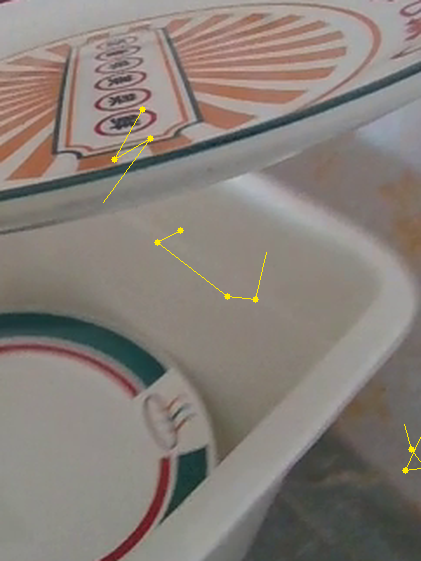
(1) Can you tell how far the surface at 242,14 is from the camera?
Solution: Around 168 mm.
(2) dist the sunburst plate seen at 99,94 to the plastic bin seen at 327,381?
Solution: Around 119 mm.
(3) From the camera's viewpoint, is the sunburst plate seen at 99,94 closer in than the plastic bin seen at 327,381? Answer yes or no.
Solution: Yes.
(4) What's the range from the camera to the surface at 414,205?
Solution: Around 364 mm.
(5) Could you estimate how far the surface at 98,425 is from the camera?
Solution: Around 367 mm.
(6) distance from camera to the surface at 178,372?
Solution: Around 380 mm.
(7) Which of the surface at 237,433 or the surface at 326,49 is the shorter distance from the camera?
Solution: The surface at 326,49.
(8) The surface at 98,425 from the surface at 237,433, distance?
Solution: Around 74 mm.
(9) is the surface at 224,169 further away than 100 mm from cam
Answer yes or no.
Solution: No.
